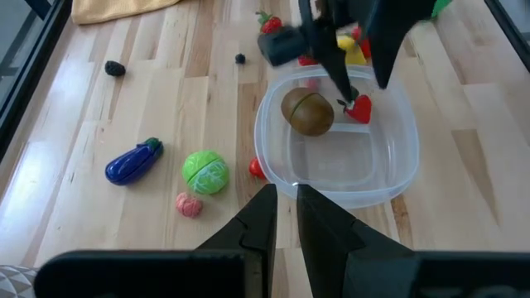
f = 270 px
Listing them right to left as the camera sees them, which should I name first, the red berry seen at (256, 168) or the red strawberry seen at (359, 108)?
the red strawberry

If the red berry seen at (256, 168) stays put and the red strawberry seen at (359, 108) is nudged sideways toward it, is the red strawberry seen at (359, 108) nudged left or right?
left

When the brown kiwi seen at (308, 112) and the purple eggplant seen at (132, 161) are slid together sideways, which edge of the purple eggplant seen at (132, 161) makes contact, left or right?
right

After turning the picture upside down, would the red berry seen at (256, 168) end up nearer the bottom edge than the red strawberry seen at (359, 108)?
no

After rotating the image a quarter turn to the right, would the purple eggplant seen at (132, 161) sit below or above the brown kiwi seen at (308, 112)?
above

Looking from the bottom of the picture upward, is the purple eggplant seen at (132, 161) seen later than the red strawberry seen at (359, 108)?
no

